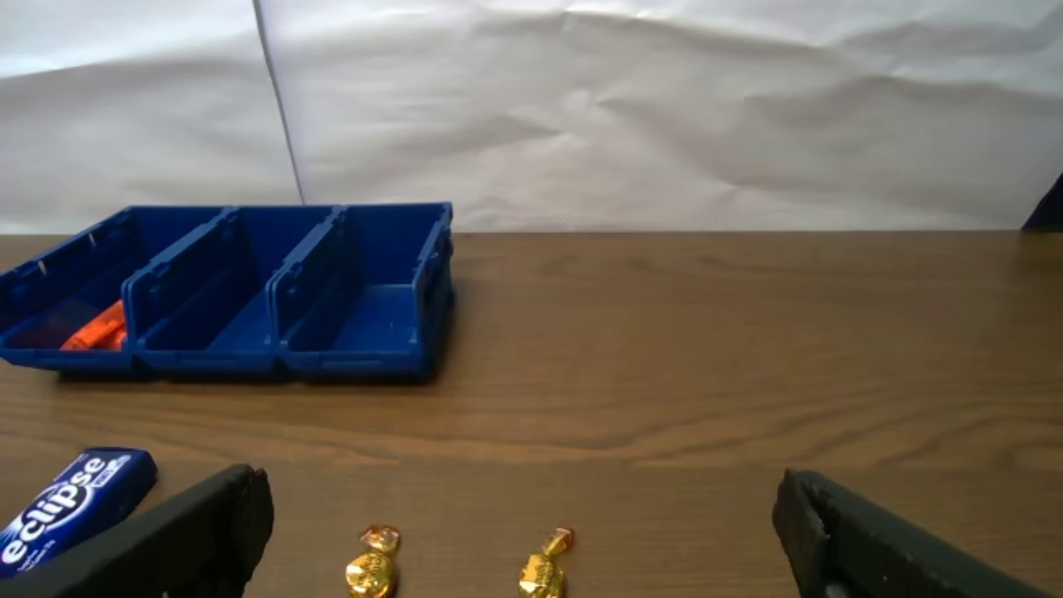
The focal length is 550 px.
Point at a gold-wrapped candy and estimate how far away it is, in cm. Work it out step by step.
Pixel: (371, 570)
Endpoints: (351, 561), (392, 561)
Size in pixels = 392 - 351 = 41 px
Physical size ≈ 2.0 cm
Depth = focal length · physical size / size in pixels = 550 · 2.0 / 41 = 26.8 cm
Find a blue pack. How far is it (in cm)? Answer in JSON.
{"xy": [90, 499], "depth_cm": 26.8}
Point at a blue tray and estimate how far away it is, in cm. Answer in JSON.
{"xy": [304, 289], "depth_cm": 37.5}
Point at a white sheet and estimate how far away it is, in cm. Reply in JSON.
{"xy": [142, 115], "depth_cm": 54.2}
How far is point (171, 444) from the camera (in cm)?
34.2
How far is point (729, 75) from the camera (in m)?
0.512
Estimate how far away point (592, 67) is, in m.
0.500
